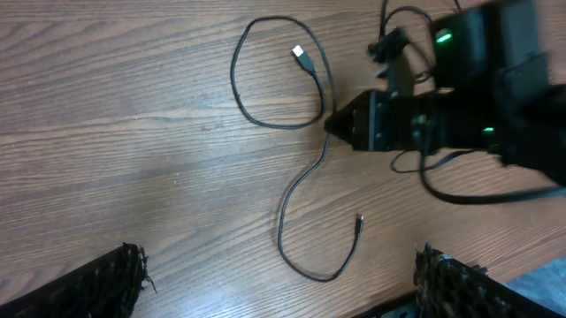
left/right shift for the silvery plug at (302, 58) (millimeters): 26 to the right
